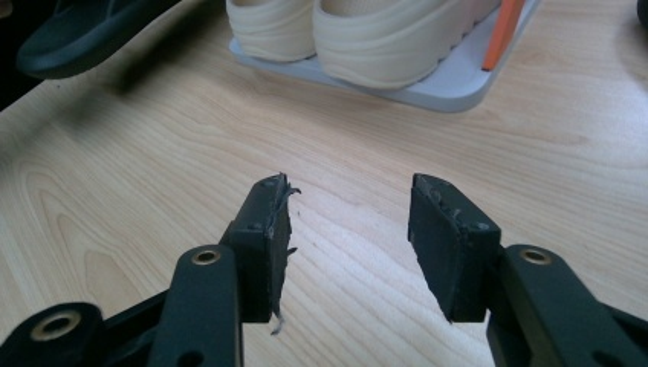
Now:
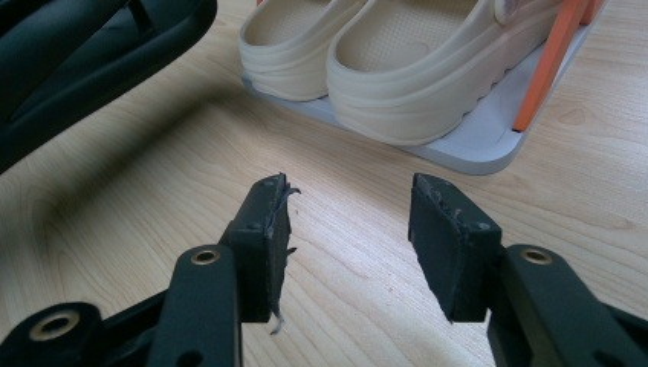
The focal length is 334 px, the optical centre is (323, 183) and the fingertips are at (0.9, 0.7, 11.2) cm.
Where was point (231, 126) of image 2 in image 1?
[222, 91]
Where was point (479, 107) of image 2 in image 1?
[452, 55]
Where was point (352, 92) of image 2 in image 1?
[336, 37]
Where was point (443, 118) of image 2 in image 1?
[421, 61]
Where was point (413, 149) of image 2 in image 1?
[394, 94]
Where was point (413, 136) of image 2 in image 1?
[393, 78]
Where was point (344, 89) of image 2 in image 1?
[329, 36]
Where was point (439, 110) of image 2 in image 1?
[416, 52]
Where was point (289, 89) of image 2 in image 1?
[277, 49]
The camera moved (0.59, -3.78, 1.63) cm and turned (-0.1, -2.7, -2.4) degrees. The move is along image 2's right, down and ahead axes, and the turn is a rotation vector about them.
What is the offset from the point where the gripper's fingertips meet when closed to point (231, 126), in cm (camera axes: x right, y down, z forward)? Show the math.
In image 1: (222, 91)
Lens distortion: small
Without the rotation = (222, 91) rotated by (0.1, 2.7, 2.4) degrees = (243, 88)
Disparity in y = 88 - 126 = -38 px
Pixels from centre = 88 - 183 = -95 px
Depth = (focal length * move down - pixels from centre * move ahead) / disparity = (334 * (-3.78) - (-95) * 1.63) / (-38) = (-1262.52 - (-154.85)) / (-38) = -1107.67 / (-38) = 29.1 cm
Right of the camera = (x - centre x) * depth / focal length = (231 - 323) * 29.1 / 334 = -8.0 cm
Down from the camera = (y - centre y) * depth / focal length = (126 - 183) * 29.1 / 334 = -5.0 cm
From the fingertips = (right, down, depth) - fingertips = (-8.0, -5.0, 29.1) - (0.9, 0.7, 11.2) = (-8.9, -5.7, 17.9) cm
If I closed now, would that point be between the fingertips? no
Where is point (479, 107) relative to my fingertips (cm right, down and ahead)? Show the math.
In image 1: (452, 55)
Lens distortion: small
Without the rotation = (452, 55) rotated by (0.1, 2.7, 2.4) degrees = (476, 58)
Disparity in y = 58 - 107 = -49 px
Pixels from centre = 58 - 183 = -125 px
Depth = (focal length * move down - pixels from centre * move ahead) / disparity = (334 * (-3.78) - (-125) * 1.63) / (-49) = (-1262.52 - (-203.75)) / (-49) = -1058.77 / (-49) = 21.6 cm
Right of the camera = (x - centre x) * depth / focal length = (479 - 323) * 21.6 / 334 = 10.1 cm
Down from the camera = (y - centre y) * depth / focal length = (107 - 183) * 21.6 / 334 = -4.9 cm
From the fingertips = (right, down, depth) - fingertips = (10.1, -4.9, 21.6) - (0.9, 0.7, 11.2) = (9.2, -5.6, 10.4) cm
If I closed now, would that point be between the fingertips? no
